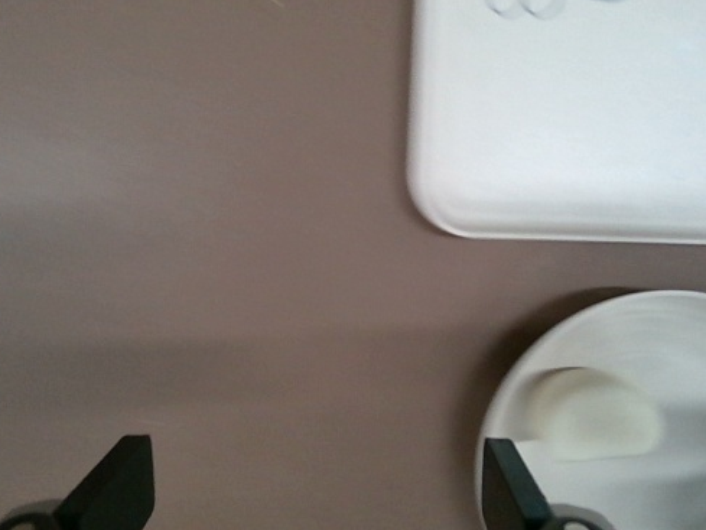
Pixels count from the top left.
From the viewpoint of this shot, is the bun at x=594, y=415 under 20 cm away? No.
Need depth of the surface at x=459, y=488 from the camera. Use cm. 33.1
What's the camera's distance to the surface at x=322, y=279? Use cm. 31.0
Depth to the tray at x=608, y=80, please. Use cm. 30.5
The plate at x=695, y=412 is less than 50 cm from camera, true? Yes.
